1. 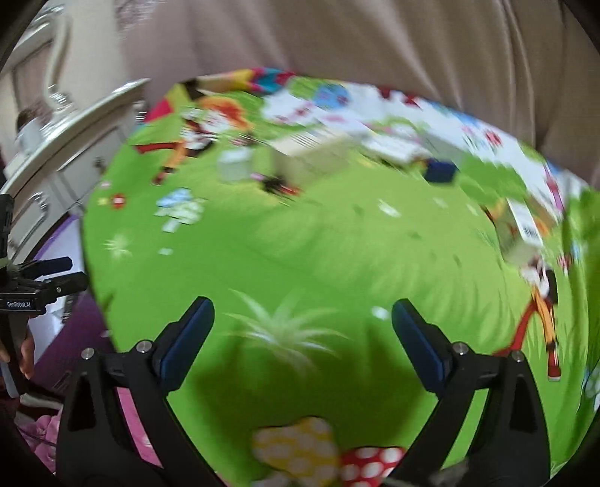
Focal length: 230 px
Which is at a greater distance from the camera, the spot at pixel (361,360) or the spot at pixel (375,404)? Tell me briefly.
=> The spot at pixel (361,360), I'd say.
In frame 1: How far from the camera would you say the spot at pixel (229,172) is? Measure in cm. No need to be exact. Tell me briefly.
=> I'd say 29cm.
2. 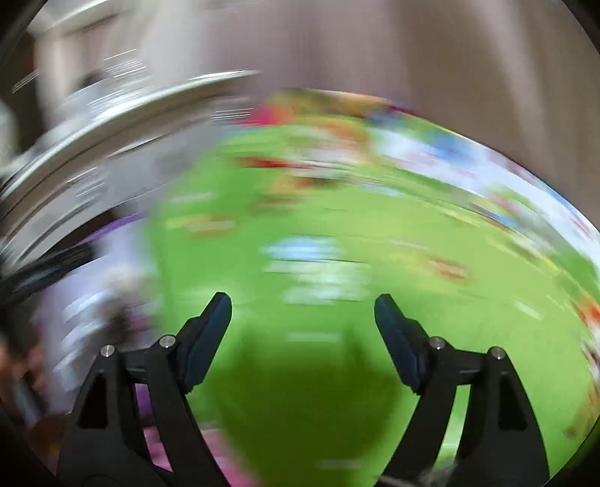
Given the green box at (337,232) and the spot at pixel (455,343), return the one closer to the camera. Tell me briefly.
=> The spot at pixel (455,343), I think.
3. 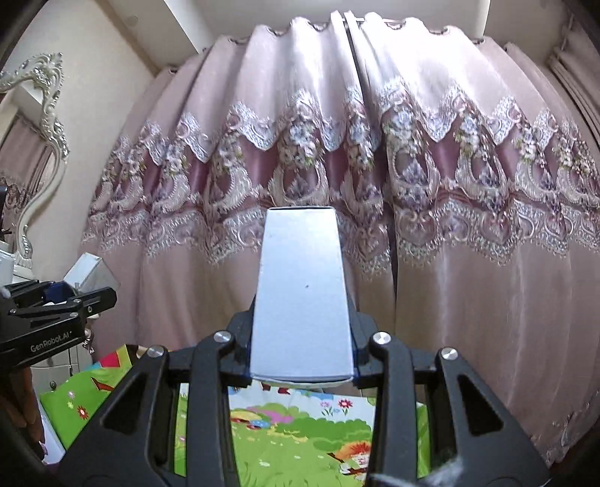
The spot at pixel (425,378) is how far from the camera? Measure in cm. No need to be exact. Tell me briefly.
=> About 6cm from the camera.
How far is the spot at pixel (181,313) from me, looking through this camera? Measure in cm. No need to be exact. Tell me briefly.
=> The depth is 73cm.
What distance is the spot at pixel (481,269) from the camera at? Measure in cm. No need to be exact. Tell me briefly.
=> Roughly 49cm from the viewpoint.
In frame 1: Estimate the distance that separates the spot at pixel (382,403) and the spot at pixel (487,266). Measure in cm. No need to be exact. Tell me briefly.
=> Best guess: 17cm.
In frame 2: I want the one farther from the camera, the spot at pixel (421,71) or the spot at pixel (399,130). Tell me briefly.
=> I think the spot at pixel (399,130).
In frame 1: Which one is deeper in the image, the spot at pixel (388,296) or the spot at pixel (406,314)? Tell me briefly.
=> I think the spot at pixel (388,296).
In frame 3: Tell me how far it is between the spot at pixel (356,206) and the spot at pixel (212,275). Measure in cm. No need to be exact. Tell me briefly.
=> It comes to 50cm.
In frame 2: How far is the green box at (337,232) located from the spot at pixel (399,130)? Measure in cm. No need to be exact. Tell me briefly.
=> Best guess: 40cm.
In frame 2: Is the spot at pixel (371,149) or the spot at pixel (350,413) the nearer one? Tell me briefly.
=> The spot at pixel (350,413).
